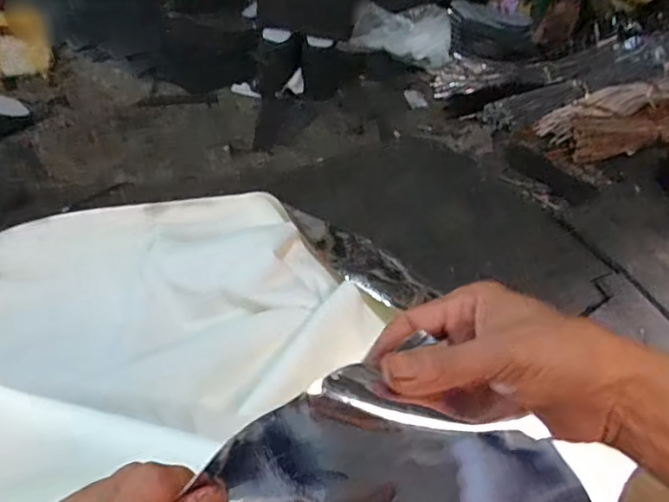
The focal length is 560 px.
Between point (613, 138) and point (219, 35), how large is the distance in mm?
1244

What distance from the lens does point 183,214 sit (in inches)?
42.17

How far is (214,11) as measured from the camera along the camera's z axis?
6.381 ft

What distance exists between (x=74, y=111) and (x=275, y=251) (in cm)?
78.8

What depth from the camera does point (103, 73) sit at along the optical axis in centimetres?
155.6

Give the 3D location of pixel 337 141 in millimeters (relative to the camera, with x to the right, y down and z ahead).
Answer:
(8, -285, 1461)

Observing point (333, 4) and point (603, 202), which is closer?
point (603, 202)

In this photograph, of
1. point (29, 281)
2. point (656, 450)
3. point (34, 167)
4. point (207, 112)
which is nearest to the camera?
point (656, 450)

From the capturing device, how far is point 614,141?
55.28 inches

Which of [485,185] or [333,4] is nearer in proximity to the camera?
[485,185]

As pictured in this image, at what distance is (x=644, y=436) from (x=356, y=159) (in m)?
1.075

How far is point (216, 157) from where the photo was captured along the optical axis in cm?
132.7

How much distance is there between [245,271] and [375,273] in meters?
0.228

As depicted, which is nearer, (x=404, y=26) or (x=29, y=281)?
(x=29, y=281)

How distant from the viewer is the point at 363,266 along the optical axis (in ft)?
3.296

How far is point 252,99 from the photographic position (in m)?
1.535

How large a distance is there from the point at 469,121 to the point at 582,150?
0.952 feet

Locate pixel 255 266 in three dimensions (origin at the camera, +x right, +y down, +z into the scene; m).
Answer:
(-0.139, 0.027, 0.977)

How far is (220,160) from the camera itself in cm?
131.5

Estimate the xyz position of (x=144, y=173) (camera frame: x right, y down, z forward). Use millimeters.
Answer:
(-437, -177, 1268)

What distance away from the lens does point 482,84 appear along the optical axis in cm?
161.9

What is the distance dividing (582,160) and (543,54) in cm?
62.0

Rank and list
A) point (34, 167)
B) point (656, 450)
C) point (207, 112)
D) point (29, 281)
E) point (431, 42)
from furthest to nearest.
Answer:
point (431, 42) > point (207, 112) > point (34, 167) > point (29, 281) > point (656, 450)
